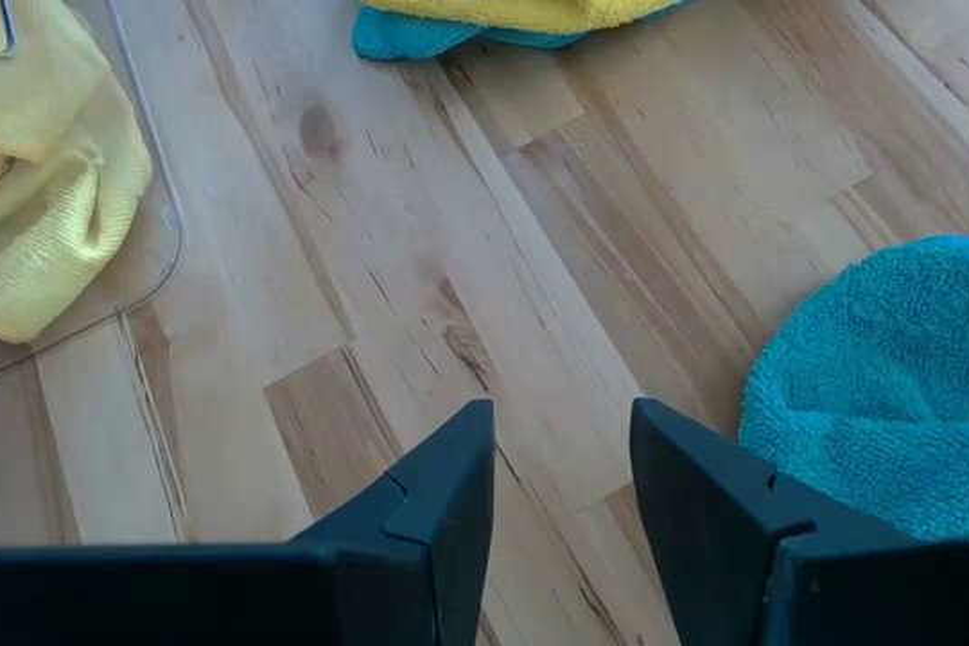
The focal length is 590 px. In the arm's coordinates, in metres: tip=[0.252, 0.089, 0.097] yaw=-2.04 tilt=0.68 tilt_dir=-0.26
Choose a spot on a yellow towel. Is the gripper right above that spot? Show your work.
Yellow towel: at (40, 178)
Going straight down, the gripper lands at: (592, 465)
Error right in the picture: about -0.230 m
Error up in the picture: about 0.118 m
Picture right, in the arm's axes = (cos(yaw), sin(yaw)) = (cos(-2.04), sin(-2.04)) = (-0.452, -0.892)
Picture up, in the arm's axes = (-sin(yaw), cos(yaw)) = (0.892, -0.452)
Move = error right * picture right + error up * picture up = -0.230 * (-0.452, -0.892) + 0.118 * (0.892, -0.452) = (0.209, 0.152) m
Goal = tip + move = (0.252, 0.089) + (0.209, 0.152) = (0.461, 0.241) m
Length of the move = sqrt(0.209^2 + 0.152^2) = 0.258 m
Lined up (within 0.02 m)? 0.258 >= 0.02, so no
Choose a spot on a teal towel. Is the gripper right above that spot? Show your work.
Teal towel: at (901, 393)
Going straight down, the gripper lands at: (592, 465)
Error right in the picture: about 0.109 m
Error up in the picture: about 0.024 m
Picture right, in the arm's axes = (cos(yaw), sin(yaw)) = (cos(-2.04), sin(-2.04)) = (-0.452, -0.892)
Picture up, in the arm's axes = (-sin(yaw), cos(yaw)) = (0.892, -0.452)
Move = error right * picture right + error up * picture up = 0.109 * (-0.452, -0.892) + 0.024 * (0.892, -0.452) = (-0.028, -0.108) m
Goal = tip + move = (0.252, 0.089) + (-0.028, -0.108) = (0.224, -0.019) m
Length of the move = sqrt((-0.028)^2 + (-0.108)^2) = 0.112 m
Lined up (within 0.02 m)? 0.112 >= 0.02, so no
